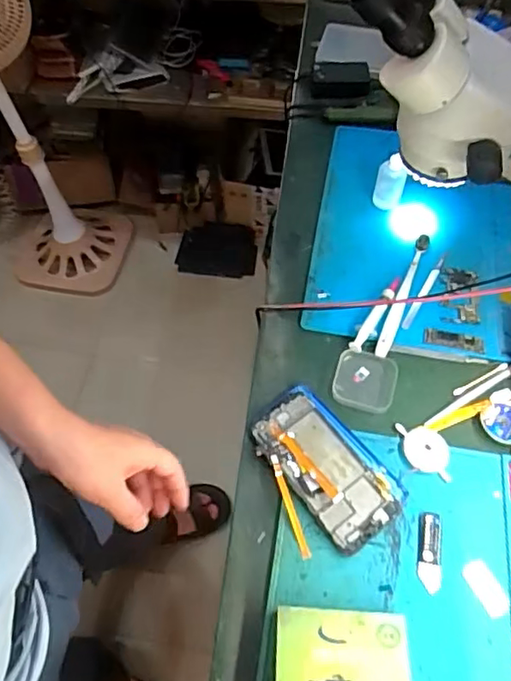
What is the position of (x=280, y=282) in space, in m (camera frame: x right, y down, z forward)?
(0.031, -0.073, 0.695)

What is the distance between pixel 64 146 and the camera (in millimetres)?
1629

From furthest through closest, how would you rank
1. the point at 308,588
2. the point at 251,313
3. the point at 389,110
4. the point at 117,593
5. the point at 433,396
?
1. the point at 251,313
2. the point at 117,593
3. the point at 389,110
4. the point at 433,396
5. the point at 308,588

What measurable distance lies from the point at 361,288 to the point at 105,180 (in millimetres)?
1211

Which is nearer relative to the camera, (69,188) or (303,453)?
(303,453)

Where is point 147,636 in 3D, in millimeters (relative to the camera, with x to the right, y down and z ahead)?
(-214, 576, 1176)

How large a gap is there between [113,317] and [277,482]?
1.145 m

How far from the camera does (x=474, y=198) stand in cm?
72.7

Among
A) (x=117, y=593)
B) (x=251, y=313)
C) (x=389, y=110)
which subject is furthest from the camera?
(x=251, y=313)

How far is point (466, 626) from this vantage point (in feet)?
1.677

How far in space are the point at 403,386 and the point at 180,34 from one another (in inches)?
39.78

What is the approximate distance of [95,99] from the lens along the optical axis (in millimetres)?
1193

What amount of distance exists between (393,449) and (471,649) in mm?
175

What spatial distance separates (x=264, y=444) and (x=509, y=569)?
242mm

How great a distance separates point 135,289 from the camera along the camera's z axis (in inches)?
62.72

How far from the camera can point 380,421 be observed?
0.600 metres

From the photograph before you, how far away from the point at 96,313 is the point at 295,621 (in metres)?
1.246

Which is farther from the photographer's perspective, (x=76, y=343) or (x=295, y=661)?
(x=76, y=343)

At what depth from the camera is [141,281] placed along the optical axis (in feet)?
5.217

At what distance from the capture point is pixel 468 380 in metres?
0.622

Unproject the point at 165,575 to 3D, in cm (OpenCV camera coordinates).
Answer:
(-18.9, 48.3, 123.2)

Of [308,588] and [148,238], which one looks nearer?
[308,588]

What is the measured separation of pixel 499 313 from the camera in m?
0.652
